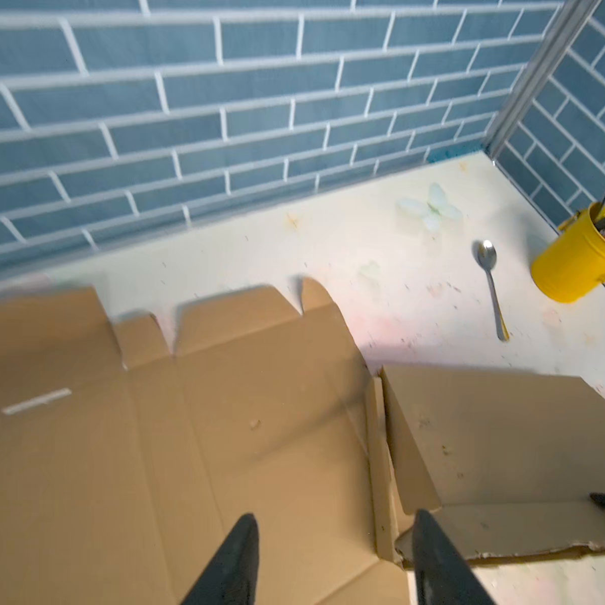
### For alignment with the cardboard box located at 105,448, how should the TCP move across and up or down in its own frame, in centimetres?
left by 22.0, down by 15.7

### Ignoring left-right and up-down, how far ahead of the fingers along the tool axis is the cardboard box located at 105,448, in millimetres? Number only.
191

